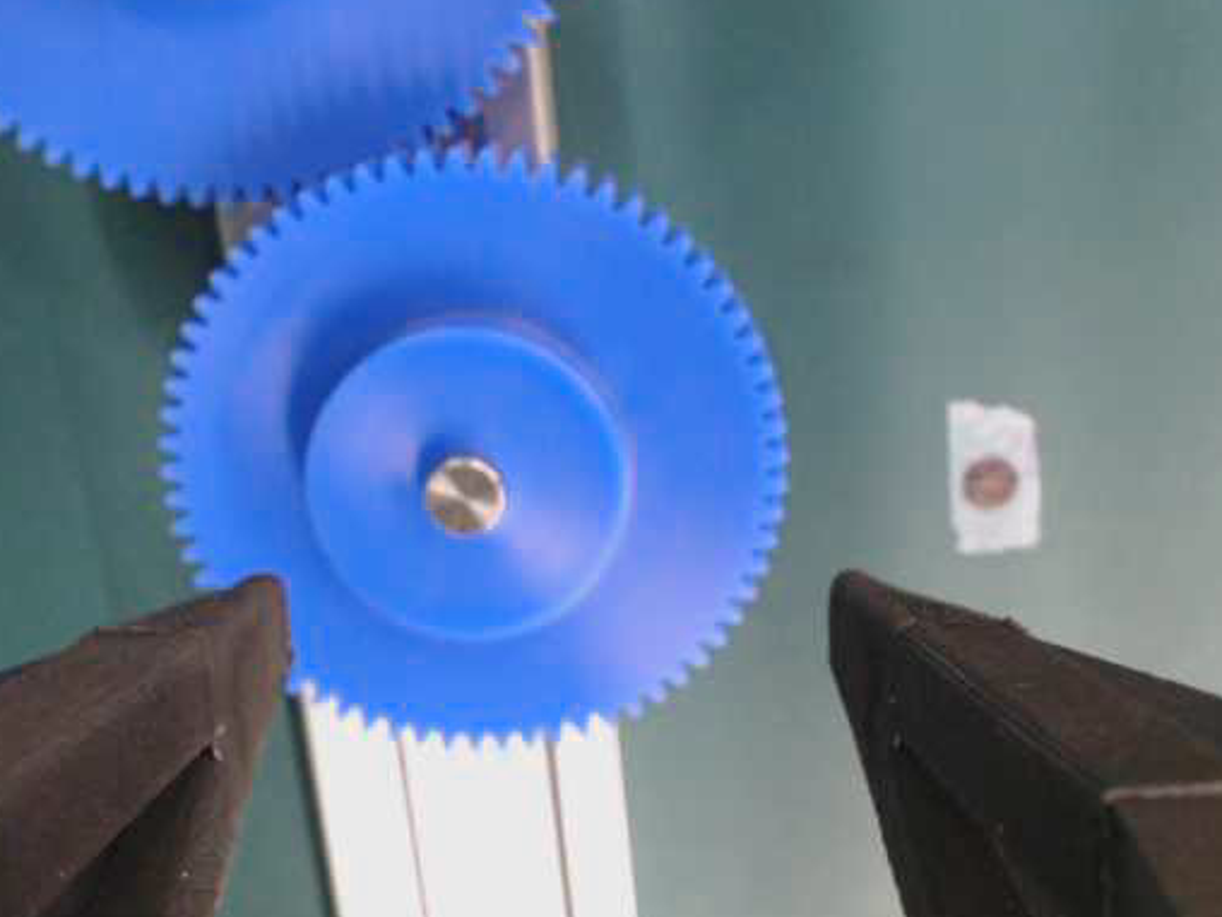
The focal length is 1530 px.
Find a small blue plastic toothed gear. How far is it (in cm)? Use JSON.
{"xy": [484, 318], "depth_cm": 23.3}
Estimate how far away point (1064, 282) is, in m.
0.306
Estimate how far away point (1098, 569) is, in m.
0.326
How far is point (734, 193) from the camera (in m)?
0.302
